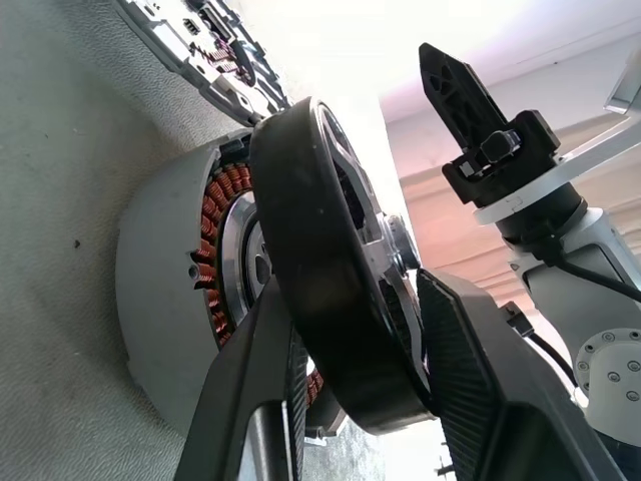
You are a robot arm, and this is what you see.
The camera sees the spot at pixel (x=472, y=169) at a depth of 215 mm.
The estimated depth of the spoked rotor at (x=331, y=302) from the camera is 65 mm.
Of the spot at pixel (x=444, y=89) and the spot at pixel (x=254, y=170), the lower depth value goes to the spot at pixel (x=254, y=170).
The estimated depth of the spot at pixel (x=311, y=345) from the camera is 67 mm.
Between the spoked rotor at (x=331, y=302) and the spot at pixel (x=254, y=170), the distance is 27 mm.
Comparing how far the spot at pixel (x=609, y=271) and the spot at pixel (x=286, y=414) are from the camera, the nearer is the spot at pixel (x=286, y=414).
The range from the camera to the spot at pixel (x=564, y=304) is 224 mm.
